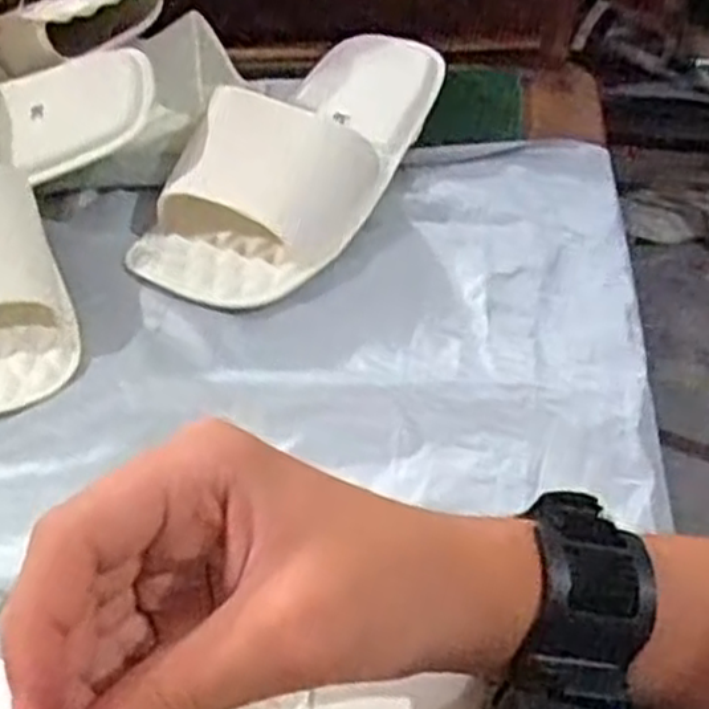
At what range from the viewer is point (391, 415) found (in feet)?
1.395

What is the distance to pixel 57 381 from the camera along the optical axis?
442 millimetres

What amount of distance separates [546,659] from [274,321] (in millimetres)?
231

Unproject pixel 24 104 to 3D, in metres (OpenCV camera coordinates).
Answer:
(-0.176, -0.133, 0.511)

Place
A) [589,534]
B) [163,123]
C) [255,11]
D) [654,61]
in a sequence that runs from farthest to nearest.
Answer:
[654,61]
[255,11]
[163,123]
[589,534]

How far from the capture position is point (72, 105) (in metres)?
0.507

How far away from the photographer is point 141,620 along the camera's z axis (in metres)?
0.284

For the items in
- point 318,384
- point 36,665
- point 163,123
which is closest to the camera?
point 36,665

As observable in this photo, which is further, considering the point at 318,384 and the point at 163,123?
the point at 163,123

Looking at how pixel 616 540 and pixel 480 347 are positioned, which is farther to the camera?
pixel 480 347

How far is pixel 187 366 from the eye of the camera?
1.475 feet

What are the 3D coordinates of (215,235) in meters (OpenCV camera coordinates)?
(-0.073, -0.063, 0.510)

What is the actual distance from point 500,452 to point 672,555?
0.108 m

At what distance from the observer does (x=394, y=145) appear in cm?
56.3

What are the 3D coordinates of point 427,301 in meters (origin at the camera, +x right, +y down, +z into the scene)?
(0.036, -0.026, 0.487)

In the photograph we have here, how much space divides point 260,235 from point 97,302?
90 millimetres

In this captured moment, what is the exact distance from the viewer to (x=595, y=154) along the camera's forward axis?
589mm

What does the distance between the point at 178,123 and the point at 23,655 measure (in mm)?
391

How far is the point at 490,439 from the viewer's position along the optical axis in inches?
16.45

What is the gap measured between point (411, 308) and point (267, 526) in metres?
0.243

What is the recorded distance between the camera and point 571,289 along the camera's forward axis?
500 millimetres

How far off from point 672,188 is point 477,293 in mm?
1244

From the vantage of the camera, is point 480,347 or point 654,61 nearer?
point 480,347
